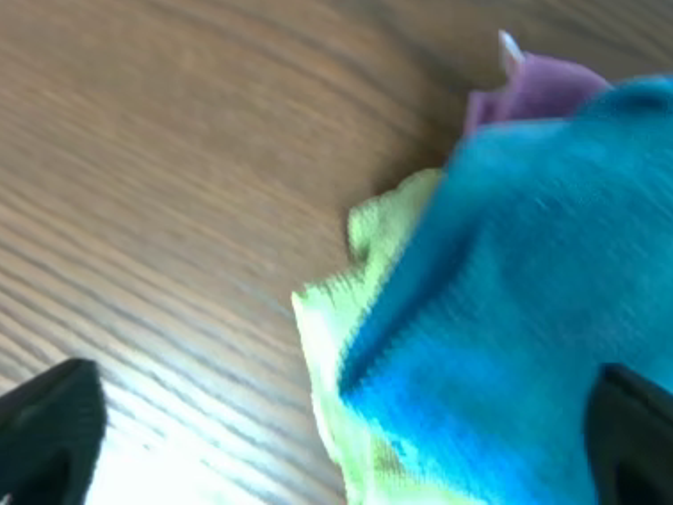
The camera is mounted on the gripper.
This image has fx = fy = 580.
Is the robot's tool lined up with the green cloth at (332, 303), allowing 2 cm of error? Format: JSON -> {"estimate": false}
